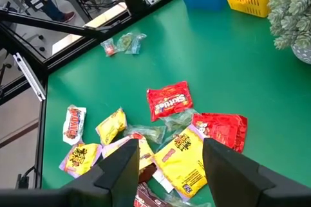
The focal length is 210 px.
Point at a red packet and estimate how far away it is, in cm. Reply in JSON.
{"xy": [170, 100], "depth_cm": 39.3}
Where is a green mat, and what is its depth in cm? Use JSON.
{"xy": [280, 104], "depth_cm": 31.5}
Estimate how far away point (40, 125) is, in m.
0.529
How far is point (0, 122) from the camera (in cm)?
222.4
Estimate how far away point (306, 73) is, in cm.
32.5
